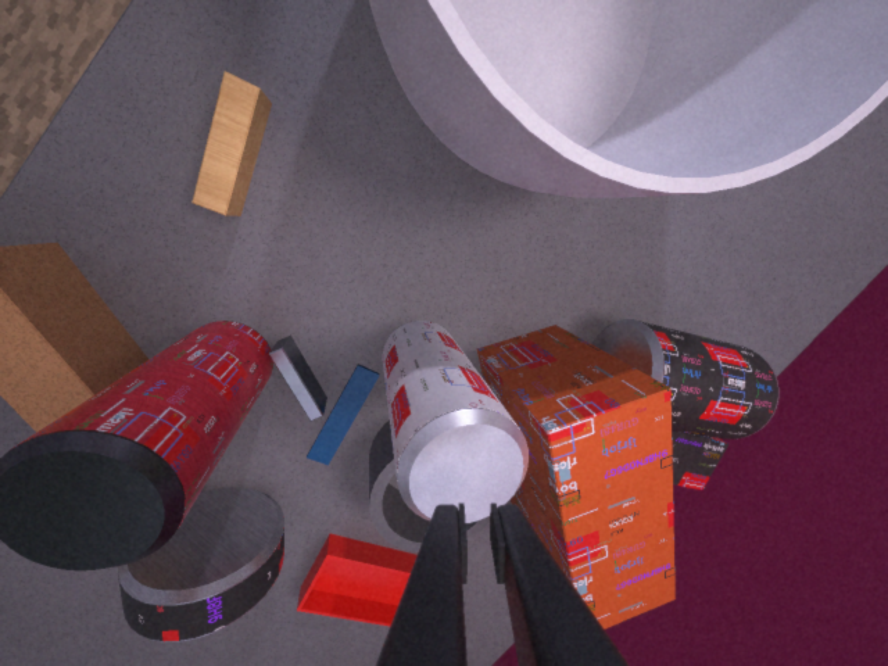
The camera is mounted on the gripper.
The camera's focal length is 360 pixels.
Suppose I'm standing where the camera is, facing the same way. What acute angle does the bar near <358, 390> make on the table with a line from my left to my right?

59 deg

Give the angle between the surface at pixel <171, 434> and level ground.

90 deg

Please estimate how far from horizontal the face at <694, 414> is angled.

17 deg

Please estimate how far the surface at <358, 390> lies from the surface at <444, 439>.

14.1 centimeters

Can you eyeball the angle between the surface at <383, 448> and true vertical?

0 deg

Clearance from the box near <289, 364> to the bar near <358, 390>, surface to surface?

0.7 centimeters

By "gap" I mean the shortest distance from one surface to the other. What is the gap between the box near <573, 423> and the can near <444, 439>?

1.7 centimeters

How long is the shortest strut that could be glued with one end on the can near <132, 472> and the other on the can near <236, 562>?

7.1 centimeters

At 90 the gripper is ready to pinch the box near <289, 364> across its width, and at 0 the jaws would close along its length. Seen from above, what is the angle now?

69 deg

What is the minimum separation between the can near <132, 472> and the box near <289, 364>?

0.5 centimeters

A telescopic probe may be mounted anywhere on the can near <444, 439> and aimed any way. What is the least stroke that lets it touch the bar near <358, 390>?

0.5 centimeters

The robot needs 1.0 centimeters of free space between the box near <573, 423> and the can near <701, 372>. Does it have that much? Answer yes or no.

No

